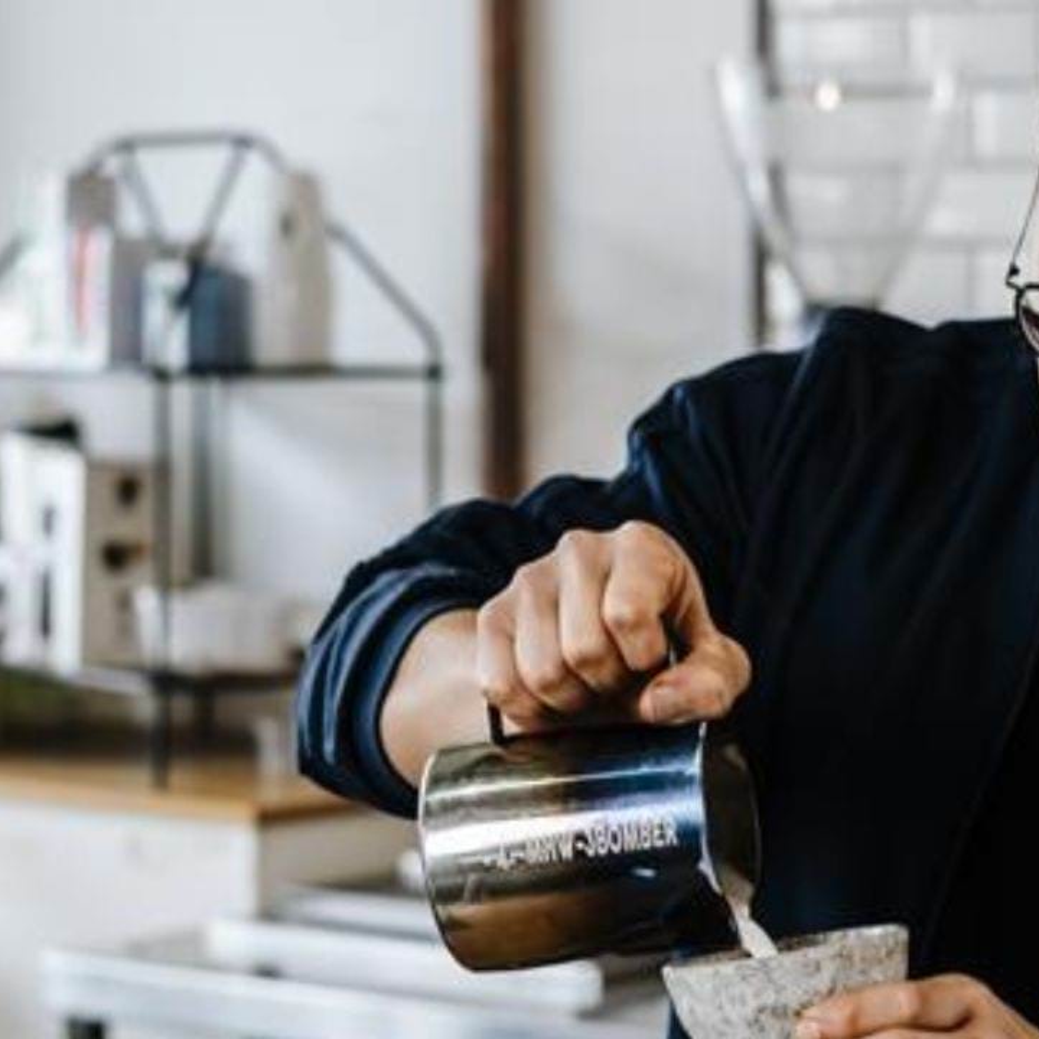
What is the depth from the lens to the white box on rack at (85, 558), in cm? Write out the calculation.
Edge pixels: (78, 449), (93, 666)
Real span parallel to the image plane: about 25.7 cm
Span in pixels = sqrt((93 - 78)^2 + (666 - 449)^2) = 218 px
Focal length: about 3240 px
Depth = focal length * real span / span in pixels = 3240 * 25.7 / 218 = 382.0 cm
